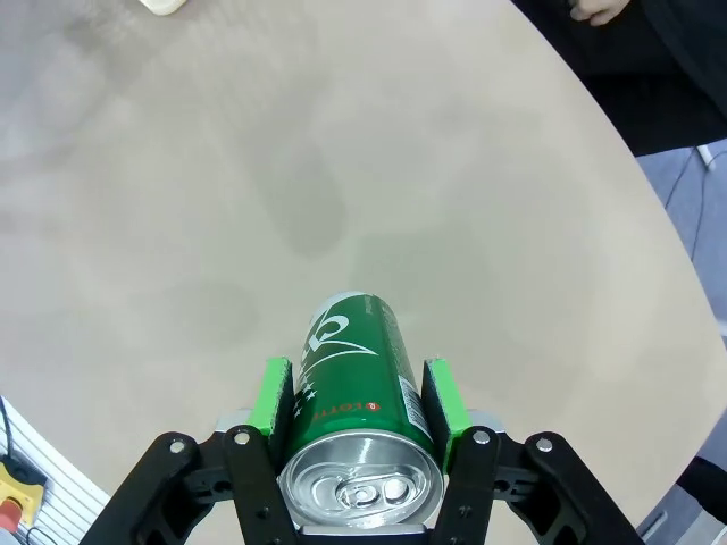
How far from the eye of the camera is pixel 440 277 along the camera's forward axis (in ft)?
1.048

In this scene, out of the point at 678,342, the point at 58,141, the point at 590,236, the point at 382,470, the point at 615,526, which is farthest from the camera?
the point at 678,342

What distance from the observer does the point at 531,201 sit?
1.061ft

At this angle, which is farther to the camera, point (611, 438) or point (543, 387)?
point (611, 438)

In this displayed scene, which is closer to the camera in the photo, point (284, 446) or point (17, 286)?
point (284, 446)

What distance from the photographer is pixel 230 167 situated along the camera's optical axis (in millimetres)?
283

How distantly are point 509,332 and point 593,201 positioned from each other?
0.146 m

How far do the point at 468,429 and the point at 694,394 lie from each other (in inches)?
20.47

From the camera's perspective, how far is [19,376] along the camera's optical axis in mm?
272

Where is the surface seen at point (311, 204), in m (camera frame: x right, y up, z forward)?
(-0.039, 0.055, 0.297)

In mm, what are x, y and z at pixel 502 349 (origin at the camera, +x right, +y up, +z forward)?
(119, -60, 337)

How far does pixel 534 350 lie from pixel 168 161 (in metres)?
0.343

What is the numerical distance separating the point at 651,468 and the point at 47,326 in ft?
2.289

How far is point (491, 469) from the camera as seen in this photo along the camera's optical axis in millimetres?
87

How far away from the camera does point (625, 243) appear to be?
0.346 meters

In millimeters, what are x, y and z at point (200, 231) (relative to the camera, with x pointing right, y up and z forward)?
(-122, 37, 286)

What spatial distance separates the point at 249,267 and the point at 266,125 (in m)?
0.107

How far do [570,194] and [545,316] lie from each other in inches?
4.38

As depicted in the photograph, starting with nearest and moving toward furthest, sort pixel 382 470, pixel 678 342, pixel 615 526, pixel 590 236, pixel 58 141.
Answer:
pixel 615 526, pixel 382 470, pixel 58 141, pixel 590 236, pixel 678 342

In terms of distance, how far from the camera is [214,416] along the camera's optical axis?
1.005 ft

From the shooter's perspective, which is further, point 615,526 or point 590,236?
point 590,236

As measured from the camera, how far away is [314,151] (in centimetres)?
29.1

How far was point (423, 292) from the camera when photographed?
1.046 feet
